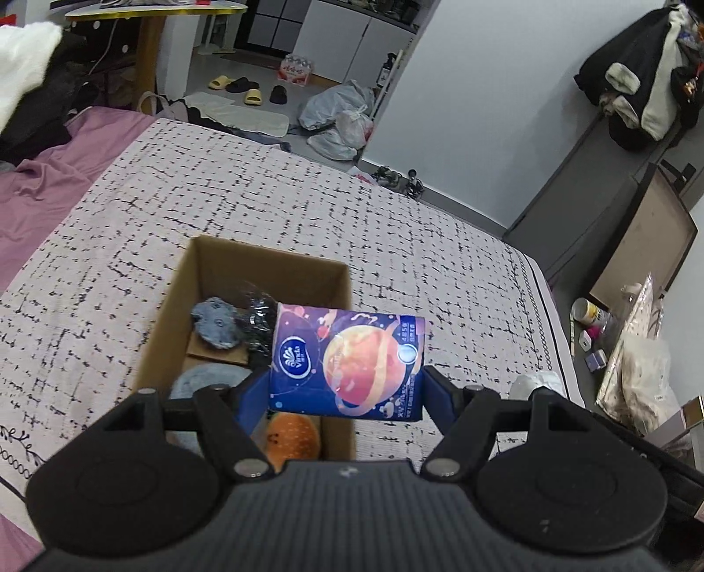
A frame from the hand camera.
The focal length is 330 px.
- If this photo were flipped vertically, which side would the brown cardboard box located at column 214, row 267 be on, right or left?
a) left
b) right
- a) left
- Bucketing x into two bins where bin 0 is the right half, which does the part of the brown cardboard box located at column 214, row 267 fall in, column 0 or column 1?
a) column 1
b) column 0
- a) column 1
